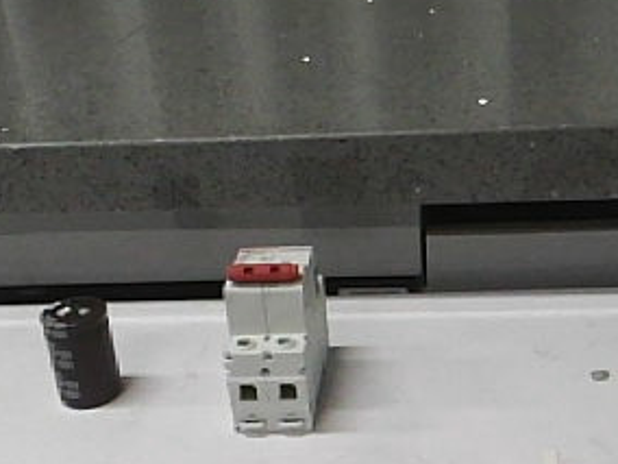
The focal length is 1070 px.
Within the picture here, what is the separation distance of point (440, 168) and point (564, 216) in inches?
3.29

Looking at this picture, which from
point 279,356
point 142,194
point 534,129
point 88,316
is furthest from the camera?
point 142,194

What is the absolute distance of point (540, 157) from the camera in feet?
1.75

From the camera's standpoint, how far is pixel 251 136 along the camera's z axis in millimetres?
554

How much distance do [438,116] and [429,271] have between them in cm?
8.7

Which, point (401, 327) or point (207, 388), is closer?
point (207, 388)

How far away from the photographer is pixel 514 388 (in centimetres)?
49.3

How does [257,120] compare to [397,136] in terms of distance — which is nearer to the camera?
[397,136]

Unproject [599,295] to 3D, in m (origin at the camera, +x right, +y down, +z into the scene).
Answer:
(0.157, 0.034, 0.572)

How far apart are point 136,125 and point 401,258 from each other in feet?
0.53

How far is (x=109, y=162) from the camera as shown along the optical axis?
22.05 inches

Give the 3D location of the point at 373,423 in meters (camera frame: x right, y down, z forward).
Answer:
(0.029, 0.086, 0.477)

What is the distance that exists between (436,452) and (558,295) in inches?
6.26

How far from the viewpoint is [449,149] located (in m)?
0.54

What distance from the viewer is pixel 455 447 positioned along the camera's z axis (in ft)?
1.49

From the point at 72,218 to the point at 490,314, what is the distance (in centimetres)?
23.0

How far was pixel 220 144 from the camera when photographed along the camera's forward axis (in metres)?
0.55

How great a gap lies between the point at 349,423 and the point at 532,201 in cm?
15.9

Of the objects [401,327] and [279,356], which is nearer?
[279,356]

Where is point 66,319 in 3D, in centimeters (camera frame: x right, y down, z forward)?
(-11.1, 4.0, 49.4)

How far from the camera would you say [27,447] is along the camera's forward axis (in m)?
0.48

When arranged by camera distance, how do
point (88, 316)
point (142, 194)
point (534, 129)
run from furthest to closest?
point (142, 194) → point (534, 129) → point (88, 316)

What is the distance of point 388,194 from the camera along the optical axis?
1.810 feet
